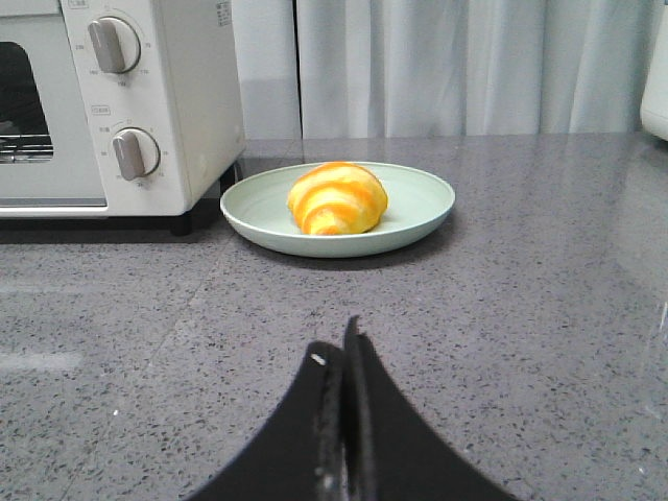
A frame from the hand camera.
Question: I need the actual distance from pixel (514, 342) to pixel (342, 265), not the on-screen one.
Answer: Going straight from pixel (514, 342) to pixel (342, 265) covers 13.6 cm.

Question: Pixel (664, 463) is it farther from camera than pixel (566, 358)?
Answer: no

Question: How far away from the viewer does pixel (231, 273) sit?
Answer: In this image, the depth of pixel (231, 273) is roughly 36.8 cm.

Question: depth of pixel (514, 342)
Answer: In camera coordinates, pixel (514, 342) has a depth of 28.1 cm.

Question: Can you tell how far pixel (409, 76) is from the camera?
Answer: The image puts pixel (409, 76) at a depth of 71.2 cm.

Question: How far from the camera would you say pixel (342, 265) is?
Answer: Pixel (342, 265) appears at a camera distance of 37.5 cm.

